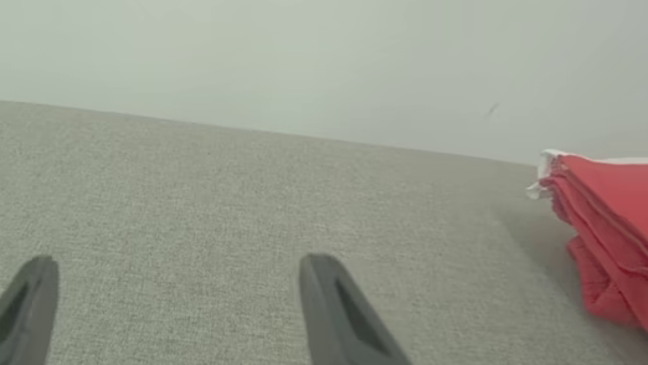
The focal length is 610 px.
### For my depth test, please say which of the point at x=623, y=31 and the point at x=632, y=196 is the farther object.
the point at x=623, y=31

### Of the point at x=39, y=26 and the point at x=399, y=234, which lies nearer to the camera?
the point at x=399, y=234

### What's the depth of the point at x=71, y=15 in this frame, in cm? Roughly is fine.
roughly 61cm

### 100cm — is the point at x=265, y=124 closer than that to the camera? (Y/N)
Y

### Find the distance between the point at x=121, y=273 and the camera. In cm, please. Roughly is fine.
roughly 28cm

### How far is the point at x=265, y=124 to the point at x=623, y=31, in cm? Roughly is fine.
roughly 37cm

